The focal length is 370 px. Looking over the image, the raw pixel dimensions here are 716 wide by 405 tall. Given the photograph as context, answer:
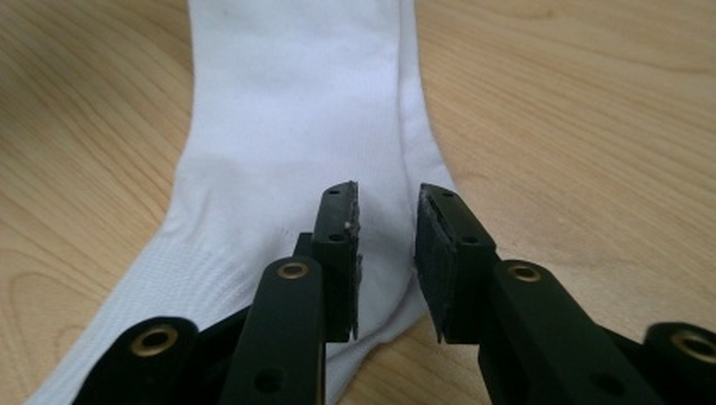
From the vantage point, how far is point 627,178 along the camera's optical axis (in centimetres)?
12.8

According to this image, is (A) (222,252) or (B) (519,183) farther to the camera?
(B) (519,183)

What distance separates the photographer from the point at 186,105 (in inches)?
6.19

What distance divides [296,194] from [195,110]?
7.5 cm

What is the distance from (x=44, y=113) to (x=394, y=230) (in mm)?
166

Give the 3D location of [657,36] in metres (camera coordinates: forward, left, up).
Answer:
(0.158, -0.130, 0.072)

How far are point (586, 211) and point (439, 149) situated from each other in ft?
0.178

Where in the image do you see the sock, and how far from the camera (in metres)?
[296,108], 0.147 metres

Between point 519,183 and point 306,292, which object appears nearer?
point 306,292

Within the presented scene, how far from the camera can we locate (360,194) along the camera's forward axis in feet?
0.345

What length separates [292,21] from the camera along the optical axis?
167mm

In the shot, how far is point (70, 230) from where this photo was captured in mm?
133

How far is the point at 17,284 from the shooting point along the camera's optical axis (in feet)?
0.411

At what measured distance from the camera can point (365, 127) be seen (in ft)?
0.419

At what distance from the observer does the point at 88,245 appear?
130 mm

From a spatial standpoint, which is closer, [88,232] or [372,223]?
[372,223]

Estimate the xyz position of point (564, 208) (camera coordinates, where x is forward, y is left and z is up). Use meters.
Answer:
(0.125, -0.071, -0.002)

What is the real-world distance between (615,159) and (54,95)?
235mm
